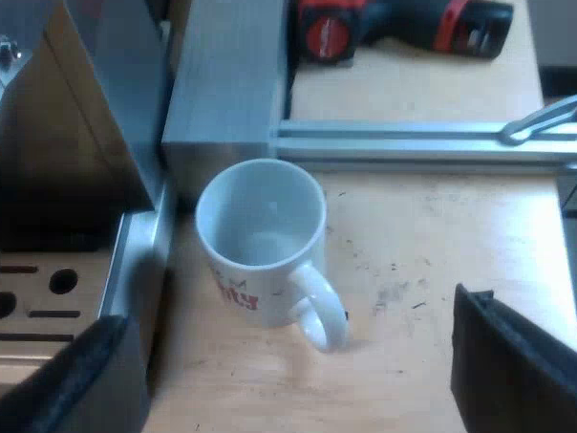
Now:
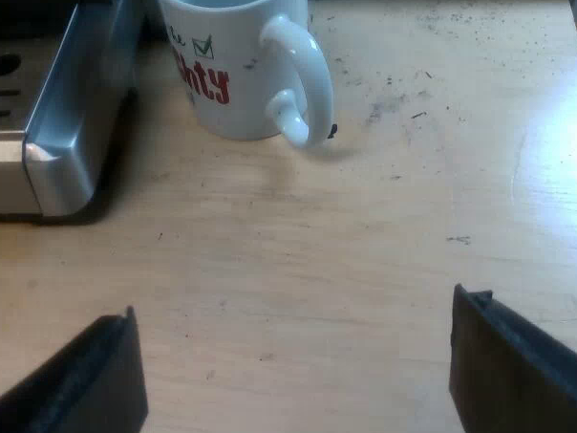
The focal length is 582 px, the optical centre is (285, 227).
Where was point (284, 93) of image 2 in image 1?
[304, 300]
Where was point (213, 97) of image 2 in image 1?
[243, 305]
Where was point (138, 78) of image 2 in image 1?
[173, 254]
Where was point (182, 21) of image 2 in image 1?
[223, 268]
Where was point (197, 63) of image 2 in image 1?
[231, 288]
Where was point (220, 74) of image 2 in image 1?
[251, 297]
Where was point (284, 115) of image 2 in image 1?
[304, 316]
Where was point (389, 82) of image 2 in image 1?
[393, 268]
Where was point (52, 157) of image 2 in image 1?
hidden
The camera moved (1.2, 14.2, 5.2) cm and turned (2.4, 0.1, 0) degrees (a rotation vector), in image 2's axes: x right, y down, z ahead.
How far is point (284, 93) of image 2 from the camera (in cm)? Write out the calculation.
Match in image 1: (304, 300)
Lens distortion: small
Without the rotation = (304, 300) rotated by (-2.4, -0.1, 0) degrees = (303, 325)
Disparity in y = 325 - 93 = 232 px
Pixels from centre = 325 - 227 = 98 px
Depth = (focal length * move down - pixels from centre * move ahead) / disparity = (582 * 14.2 - 98 * 5.2) / 232 = (8264.4 - 509.6) / 232 = 7754.8 / 232 = 33.4 cm
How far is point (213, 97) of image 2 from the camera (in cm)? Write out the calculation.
Match in image 1: (243, 305)
Lens distortion: small
Without the rotation = (243, 305) rotated by (-2.4, -0.1, 0) degrees = (242, 330)
Disparity in y = 330 - 97 = 233 px
Pixels from centre = 330 - 227 = 103 px
Depth = (focal length * move down - pixels from centre * move ahead) / disparity = (582 * 14.2 - 103 * 5.2) / 233 = (8264.4 - 535.6) / 233 = 7728.8 / 233 = 33.2 cm
